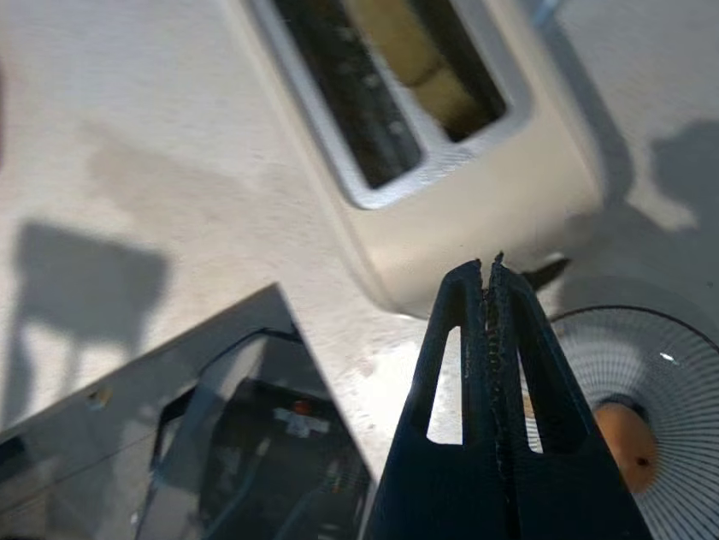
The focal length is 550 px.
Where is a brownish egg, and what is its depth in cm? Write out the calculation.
Location: (627, 433)
Edge pixels: (612, 403), (651, 484)
Apparent size = √((651 - 612)² + (484 - 403)²) = 90 px
Actual size ≈ 5.6 cm
Depth = focal length × actual size / apparent size = 550 × 5.6 / 90 = 34.2 cm
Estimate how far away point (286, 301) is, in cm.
43.0
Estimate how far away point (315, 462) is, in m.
1.093
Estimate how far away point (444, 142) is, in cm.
24.5
